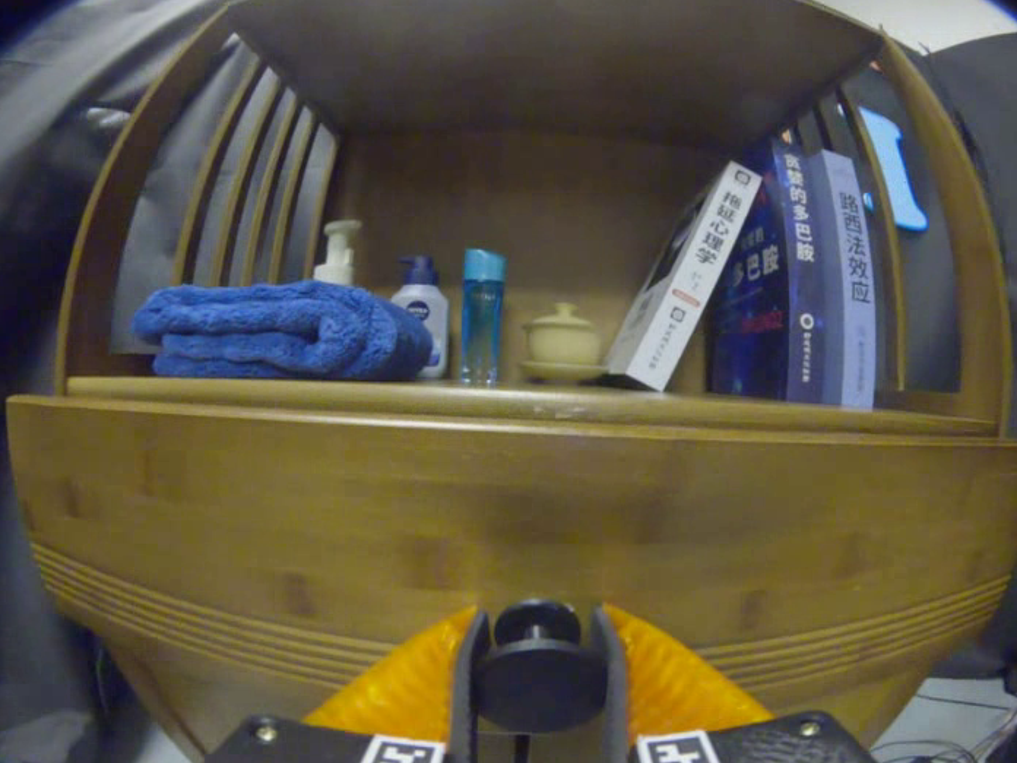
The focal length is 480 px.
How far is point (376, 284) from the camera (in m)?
0.513
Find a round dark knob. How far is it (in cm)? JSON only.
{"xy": [539, 671], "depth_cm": 11.1}
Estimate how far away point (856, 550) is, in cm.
17.7
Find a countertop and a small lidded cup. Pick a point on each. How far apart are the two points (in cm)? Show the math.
Countertop: pixel (532, 404), depth ~ 16.7 cm
Small lidded cup: pixel (563, 338), depth ~ 42.2 cm
Difference in the image plane ~ 8.9 cm
Depth difference = 42.2 - 16.7 = 25.5 cm
Distance = sqrt(difference in the image plane**2 + depth difference**2) = sqrt(8.9**2 + 25.5**2) = 27.0 cm
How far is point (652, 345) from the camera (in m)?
0.369
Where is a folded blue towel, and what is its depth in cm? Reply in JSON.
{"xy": [276, 332], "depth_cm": 22.6}
